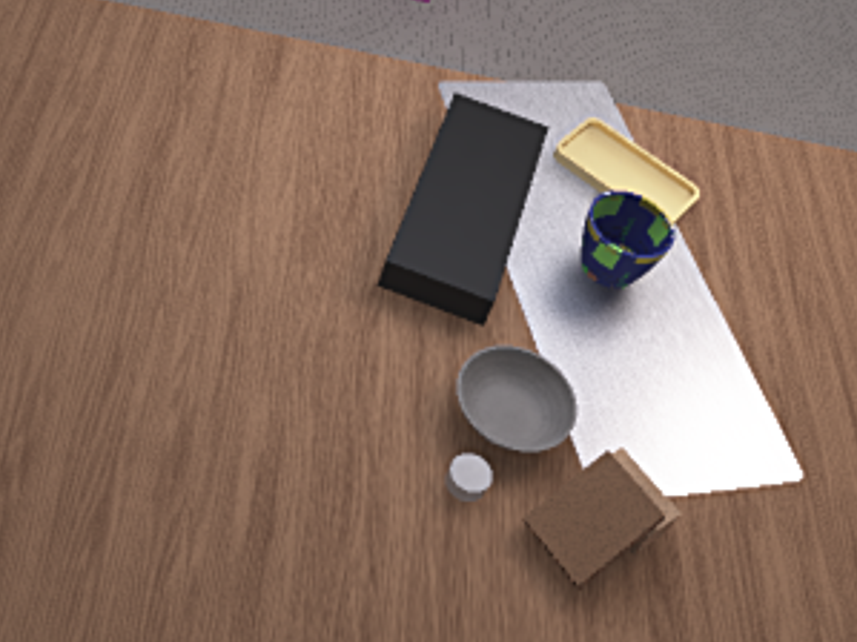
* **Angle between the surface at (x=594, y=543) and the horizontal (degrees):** 27
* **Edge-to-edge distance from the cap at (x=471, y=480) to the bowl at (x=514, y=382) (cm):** 1.6
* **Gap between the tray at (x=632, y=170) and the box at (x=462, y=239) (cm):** 1.7
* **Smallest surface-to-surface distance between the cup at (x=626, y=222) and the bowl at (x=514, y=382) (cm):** 12.8
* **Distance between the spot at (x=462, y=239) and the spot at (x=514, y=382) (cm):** 14.2
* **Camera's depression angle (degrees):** 50
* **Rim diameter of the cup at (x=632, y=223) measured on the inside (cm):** 7.7
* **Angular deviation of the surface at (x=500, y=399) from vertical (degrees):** 89
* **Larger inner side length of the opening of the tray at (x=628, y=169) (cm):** 13.5
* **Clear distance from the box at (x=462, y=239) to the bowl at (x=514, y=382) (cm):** 4.0
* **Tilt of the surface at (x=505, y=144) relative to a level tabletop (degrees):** 0
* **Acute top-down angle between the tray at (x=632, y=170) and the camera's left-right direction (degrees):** 38
